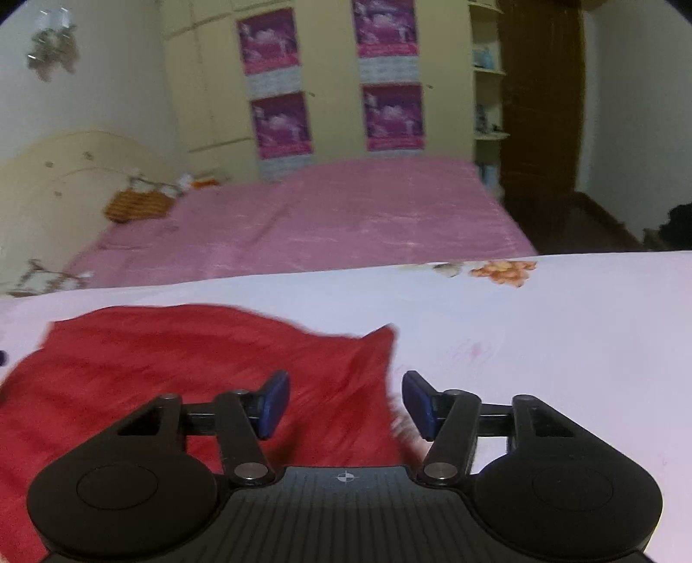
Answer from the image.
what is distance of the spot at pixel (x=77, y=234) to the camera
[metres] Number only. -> 1.076
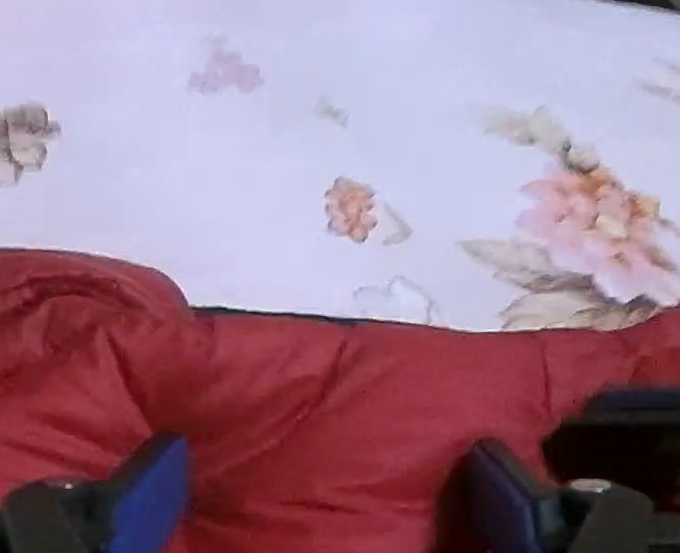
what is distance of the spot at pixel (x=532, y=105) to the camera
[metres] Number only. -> 0.392
